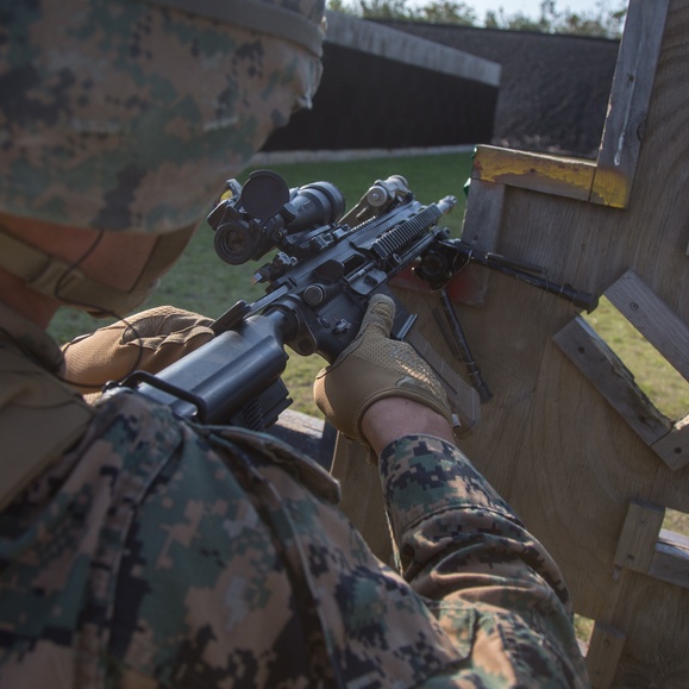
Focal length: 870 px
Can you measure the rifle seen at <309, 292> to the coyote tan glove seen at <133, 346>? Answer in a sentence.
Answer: It's about 0.152m.
